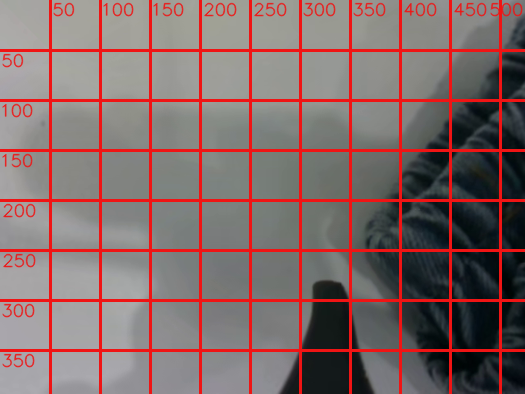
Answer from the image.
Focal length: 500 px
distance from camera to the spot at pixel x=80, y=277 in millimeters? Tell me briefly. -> Around 111 millimeters.
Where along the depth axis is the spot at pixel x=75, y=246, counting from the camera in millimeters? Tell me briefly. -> It's roughly 110 millimeters from the lens.
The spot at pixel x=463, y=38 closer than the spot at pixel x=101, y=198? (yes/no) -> no
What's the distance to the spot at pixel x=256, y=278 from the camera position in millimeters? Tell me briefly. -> About 124 millimeters from the camera.
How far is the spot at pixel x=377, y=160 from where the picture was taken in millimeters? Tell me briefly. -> Depth: 140 millimeters.
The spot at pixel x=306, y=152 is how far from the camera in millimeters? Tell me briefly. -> Maybe 134 millimeters.
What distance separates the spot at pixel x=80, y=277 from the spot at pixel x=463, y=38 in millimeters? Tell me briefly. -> 129 millimeters
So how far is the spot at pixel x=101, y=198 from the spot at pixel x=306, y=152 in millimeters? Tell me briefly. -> 53 millimeters or so.
